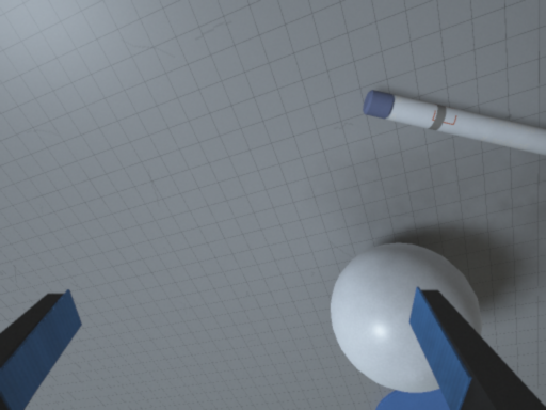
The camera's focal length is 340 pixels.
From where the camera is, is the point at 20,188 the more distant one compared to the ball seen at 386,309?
Yes.
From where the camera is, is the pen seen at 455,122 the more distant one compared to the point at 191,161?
No.
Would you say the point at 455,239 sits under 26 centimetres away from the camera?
Yes.
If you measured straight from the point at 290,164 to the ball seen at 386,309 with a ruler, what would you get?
Between the point at 290,164 and the ball seen at 386,309, the distance is 78 millimetres.
